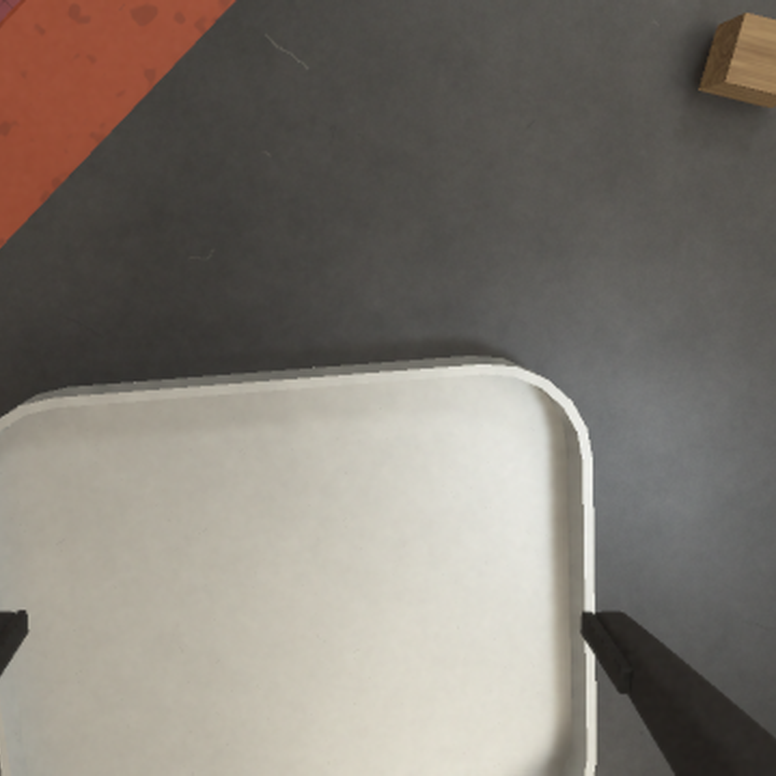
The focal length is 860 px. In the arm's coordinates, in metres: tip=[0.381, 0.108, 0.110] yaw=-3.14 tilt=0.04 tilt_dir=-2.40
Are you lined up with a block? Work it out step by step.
Block: at (759, 61)
Spot straight below the gripper: (291, 441)
Error right in the picture ≈ 0.144 m
Error up in the picture ≈ 0.123 m
Picture right, in the arm's axes = (cos(yaw), sin(yaw)) = (cos(-3.14), sin(-3.14)) = (-1.000, -0.002)
Picture up, in the arm's axes = (-sin(yaw), cos(yaw)) = (0.002, -1.000)
Move = error right × picture right + error up × picture up = 0.144 × (-1.000, -0.002) + 0.123 × (0.002, -1.000) = (-0.144, -0.123) m
Target = tip + move = (0.381, 0.108) + (-0.144, -0.123) = (0.237, -0.015) m
Distance to move = √((-0.144)² + (-0.123)²) = 0.189 m
Lined up (within 0.02 m)? 0.189 ≥ 0.02, so no
